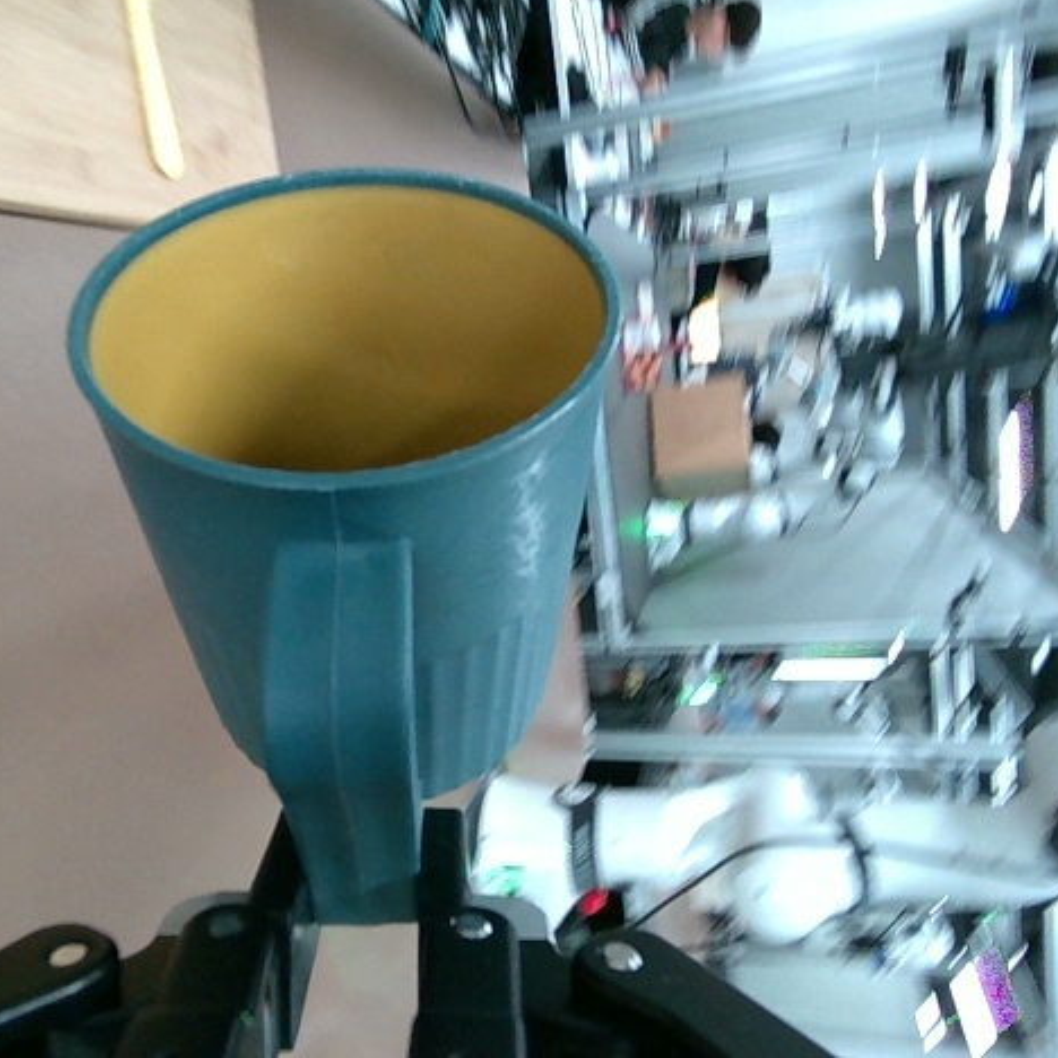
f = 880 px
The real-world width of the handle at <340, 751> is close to 0.015 meters.
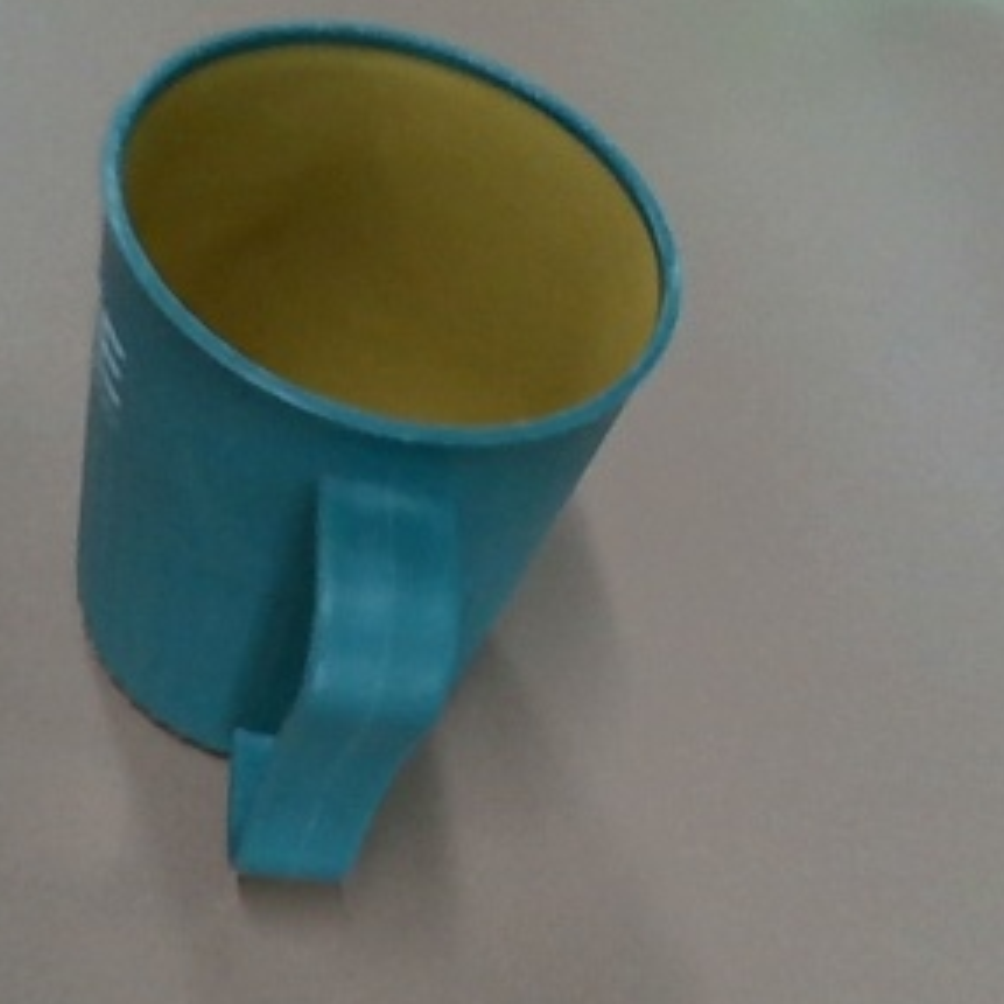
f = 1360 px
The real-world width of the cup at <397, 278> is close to 0.069 meters.
